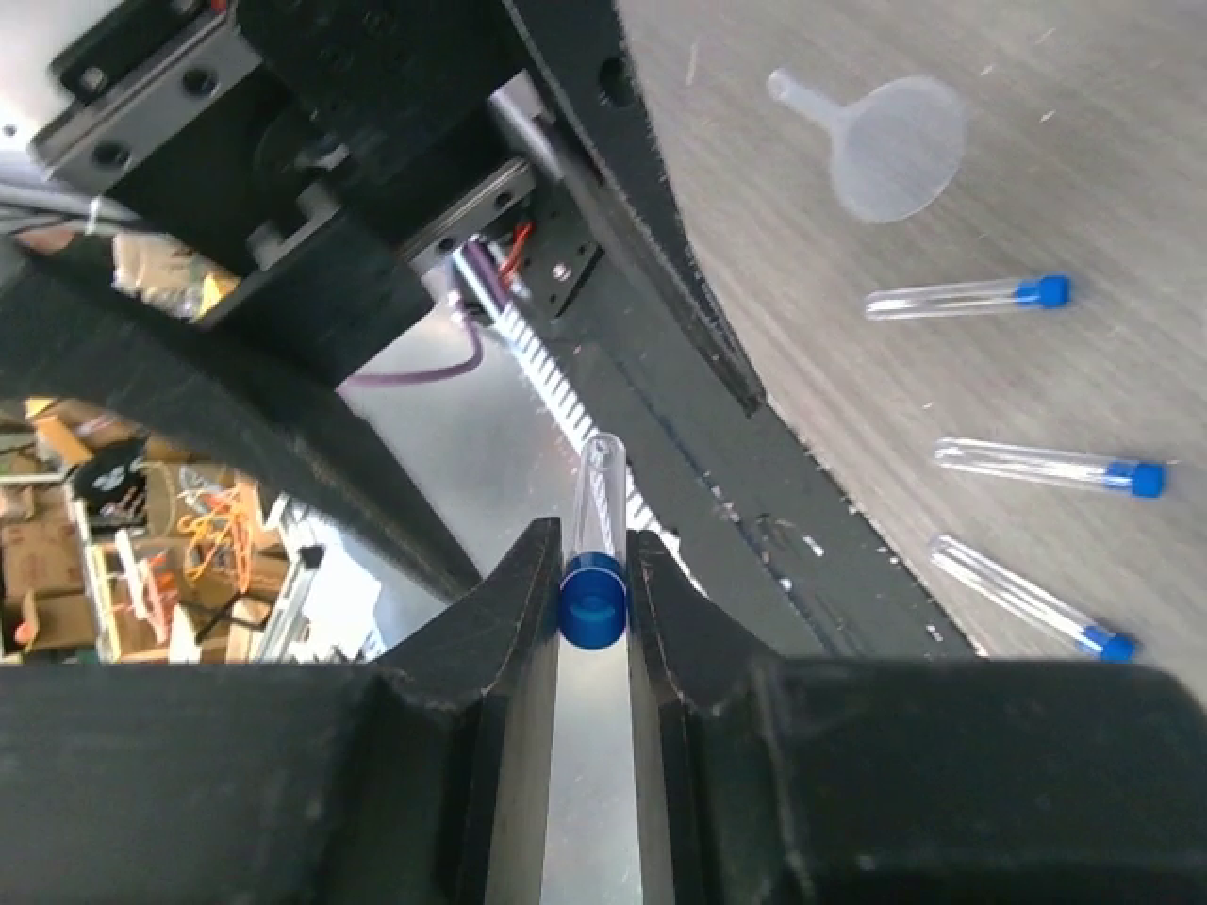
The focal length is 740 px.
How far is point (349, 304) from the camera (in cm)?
18.5
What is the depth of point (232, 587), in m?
3.019
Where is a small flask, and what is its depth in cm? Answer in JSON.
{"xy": [970, 566], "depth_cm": 32.2}
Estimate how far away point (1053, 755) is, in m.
0.032
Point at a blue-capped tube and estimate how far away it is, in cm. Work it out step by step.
Location: (1038, 293)
Edge pixels: (866, 309), (1070, 290)
Apparent size = sqrt((1070 - 866)^2 + (309 - 290)^2) = 205 px
Actual size: about 8.6 cm
Distance from the camera = focal length * actual size / apparent size = 740 * 8.6 / 205 = 31.0 cm
